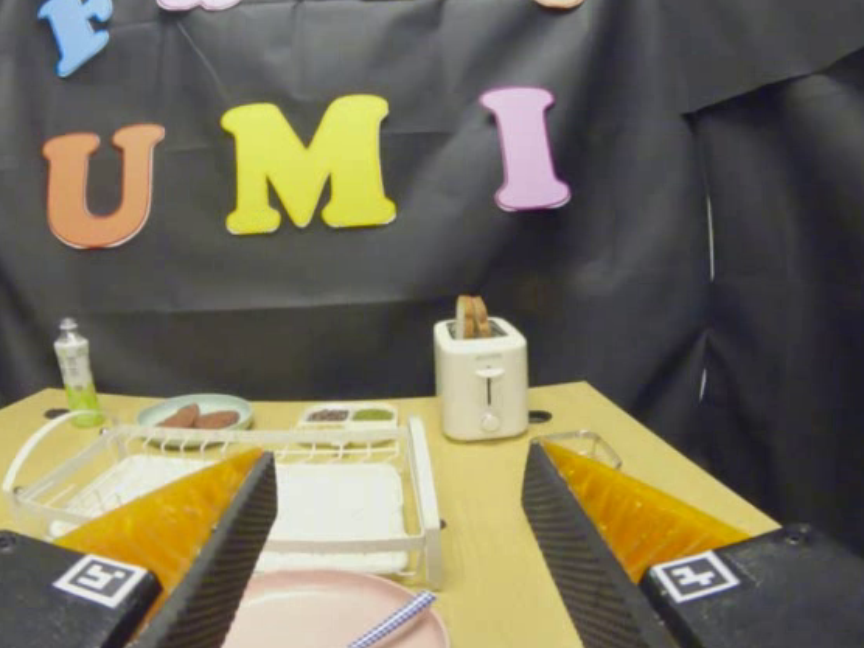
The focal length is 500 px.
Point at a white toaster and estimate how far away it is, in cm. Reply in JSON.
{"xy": [482, 376], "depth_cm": 65.3}
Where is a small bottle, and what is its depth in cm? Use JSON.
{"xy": [73, 372], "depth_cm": 67.6}
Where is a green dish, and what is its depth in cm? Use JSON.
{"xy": [195, 412], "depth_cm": 77.7}
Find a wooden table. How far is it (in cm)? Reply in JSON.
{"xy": [505, 605], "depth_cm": 29.8}
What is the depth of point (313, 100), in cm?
98.2
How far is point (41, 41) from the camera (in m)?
0.901
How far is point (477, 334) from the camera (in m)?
0.742
